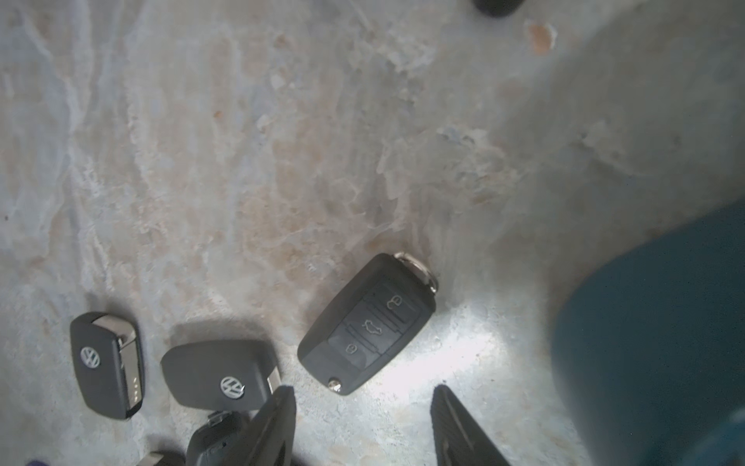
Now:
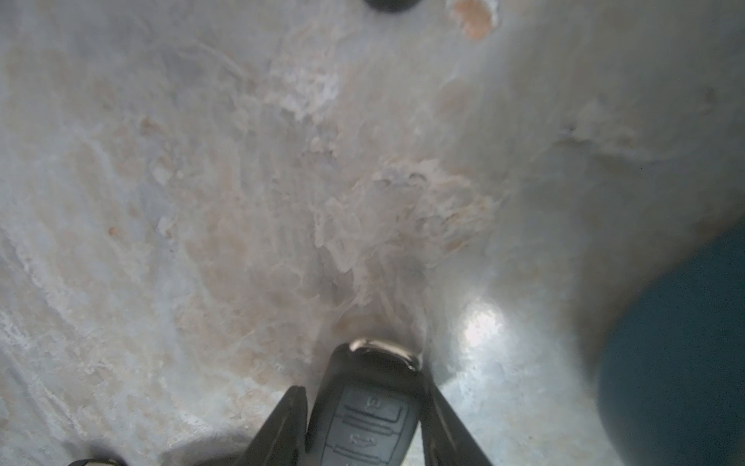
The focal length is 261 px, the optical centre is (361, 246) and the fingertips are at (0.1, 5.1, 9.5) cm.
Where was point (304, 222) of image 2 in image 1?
[374, 150]
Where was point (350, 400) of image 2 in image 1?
[380, 292]
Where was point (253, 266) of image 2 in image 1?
[322, 175]
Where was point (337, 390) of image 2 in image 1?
[373, 280]
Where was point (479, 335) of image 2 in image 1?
[477, 280]
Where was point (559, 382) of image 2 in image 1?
[527, 335]
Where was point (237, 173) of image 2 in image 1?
[336, 97]
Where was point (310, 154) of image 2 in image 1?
[396, 99]
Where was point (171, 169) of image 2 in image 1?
[286, 79]
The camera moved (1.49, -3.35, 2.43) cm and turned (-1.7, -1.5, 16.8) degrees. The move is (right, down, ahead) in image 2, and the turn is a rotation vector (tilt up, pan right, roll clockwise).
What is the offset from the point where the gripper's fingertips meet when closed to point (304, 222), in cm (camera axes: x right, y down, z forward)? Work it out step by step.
Same point in image 1: (374, 150)
Lens distortion: small
With the camera's turn undone = (374, 150) rotated by (1.7, 1.5, -16.8) degrees = (351, 141)
Disparity in y = 141 - 222 = -81 px
Pixels from centre = 141 - 246 = -105 px
Depth = (focal length * move down - pixels from centre * move ahead) / disparity = (261 * (-3.35) - (-105) * 2.43) / (-81) = (-874.35 - (-255.15)) / (-81) = -619.2 / (-81) = 7.6 cm
Right of the camera = (x - centre x) * depth / focal length = (304 - 361) * 7.6 / 261 = -1.7 cm
Down from the camera = (y - centre y) * depth / focal length = (222 - 246) * 7.6 / 261 = -0.7 cm
Offset = (right, down, depth) - fingertips = (-1.7, -0.7, 7.6) - (0.1, 5.1, 9.5) = (-1.8, -5.8, -1.9) cm
If I closed now, would that point be between the fingertips? no
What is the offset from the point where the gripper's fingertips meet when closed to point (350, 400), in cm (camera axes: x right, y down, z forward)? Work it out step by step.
Same point in image 1: (380, 292)
Lens distortion: small
With the camera's turn undone = (380, 292) rotated by (1.7, 1.5, -16.8) degrees = (398, 276)
Disparity in y = 276 - 400 = -124 px
Pixels from centre = 276 - 246 = 30 px
Depth = (focal length * move down - pixels from centre * move ahead) / disparity = (261 * (-3.35) - 30 * 2.43) / (-124) = (-874.35 - 72.9) / (-124) = -947.25 / (-124) = 7.6 cm
Right of the camera ≈ -0.3 cm
Down from the camera ≈ 4.2 cm
Offset = (right, down, depth) - fingertips = (-0.3, 4.2, 7.6) - (0.1, 5.1, 9.5) = (-0.4, -0.9, -1.9) cm
If I closed now, would that point be between the fingertips? maybe
